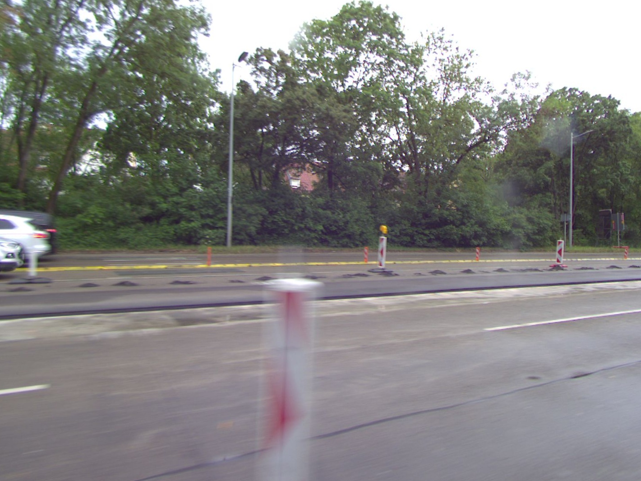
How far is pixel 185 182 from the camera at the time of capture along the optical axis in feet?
80.5

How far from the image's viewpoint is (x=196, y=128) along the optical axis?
27.1 metres

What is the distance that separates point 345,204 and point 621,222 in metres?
32.7

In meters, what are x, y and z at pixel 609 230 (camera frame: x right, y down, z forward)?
(29.45, -0.97, 44.83)

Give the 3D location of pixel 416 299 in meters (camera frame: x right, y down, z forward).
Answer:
(2.16, 1.27, 9.98)

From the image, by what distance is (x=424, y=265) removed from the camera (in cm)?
1775

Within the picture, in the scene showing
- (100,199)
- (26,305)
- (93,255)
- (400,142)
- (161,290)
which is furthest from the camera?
(400,142)

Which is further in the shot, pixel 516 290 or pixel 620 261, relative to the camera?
pixel 620 261

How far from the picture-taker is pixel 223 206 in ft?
81.2

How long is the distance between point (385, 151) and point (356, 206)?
1478 cm

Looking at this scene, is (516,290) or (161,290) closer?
(161,290)

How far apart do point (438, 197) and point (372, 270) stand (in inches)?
700

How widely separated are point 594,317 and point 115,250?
748 inches

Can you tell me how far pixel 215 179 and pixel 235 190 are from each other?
49.7 inches

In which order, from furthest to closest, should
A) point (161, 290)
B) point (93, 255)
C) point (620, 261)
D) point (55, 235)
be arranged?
point (620, 261), point (93, 255), point (55, 235), point (161, 290)

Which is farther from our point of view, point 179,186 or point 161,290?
point 179,186

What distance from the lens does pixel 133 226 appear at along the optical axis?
2300 cm

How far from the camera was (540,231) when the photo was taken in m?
37.5

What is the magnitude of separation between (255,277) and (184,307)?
443cm

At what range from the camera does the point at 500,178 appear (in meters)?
43.8

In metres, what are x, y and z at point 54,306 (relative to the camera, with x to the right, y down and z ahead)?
(-4.62, 1.09, 7.80)

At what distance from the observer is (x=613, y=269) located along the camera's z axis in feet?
60.6

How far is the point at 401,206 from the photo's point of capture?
32.6 m
